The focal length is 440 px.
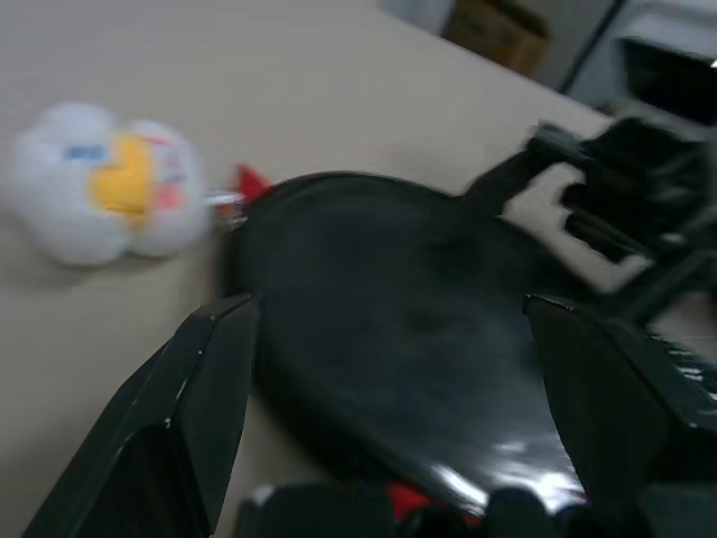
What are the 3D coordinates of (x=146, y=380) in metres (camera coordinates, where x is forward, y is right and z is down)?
(0.065, -0.031, 0.017)

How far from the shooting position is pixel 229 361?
80 millimetres

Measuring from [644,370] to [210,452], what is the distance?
69mm

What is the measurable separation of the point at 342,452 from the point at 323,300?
2.29 inches

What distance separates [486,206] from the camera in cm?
24.6

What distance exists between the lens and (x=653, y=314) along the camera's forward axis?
181 mm

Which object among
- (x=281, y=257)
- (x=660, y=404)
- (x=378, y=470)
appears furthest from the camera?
(x=281, y=257)

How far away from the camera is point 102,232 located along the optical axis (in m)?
0.154

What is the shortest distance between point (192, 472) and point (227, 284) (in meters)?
0.111

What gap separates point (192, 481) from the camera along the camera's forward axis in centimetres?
6.4

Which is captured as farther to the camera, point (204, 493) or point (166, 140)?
point (166, 140)

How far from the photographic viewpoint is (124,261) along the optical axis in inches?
6.96

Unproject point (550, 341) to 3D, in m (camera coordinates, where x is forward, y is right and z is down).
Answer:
(0.095, 0.042, 0.016)

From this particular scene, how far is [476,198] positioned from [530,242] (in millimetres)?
46

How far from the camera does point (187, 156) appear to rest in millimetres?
177

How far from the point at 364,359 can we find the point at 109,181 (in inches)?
4.22

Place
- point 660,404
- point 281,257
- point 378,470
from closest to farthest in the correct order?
point 660,404 < point 378,470 < point 281,257

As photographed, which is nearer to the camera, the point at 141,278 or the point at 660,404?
the point at 660,404

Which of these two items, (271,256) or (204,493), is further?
(271,256)

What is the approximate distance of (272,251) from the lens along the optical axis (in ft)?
0.589

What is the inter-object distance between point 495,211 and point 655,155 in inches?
3.27

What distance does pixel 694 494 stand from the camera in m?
0.055

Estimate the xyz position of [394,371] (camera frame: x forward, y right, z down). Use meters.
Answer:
(0.154, 0.014, 0.037)
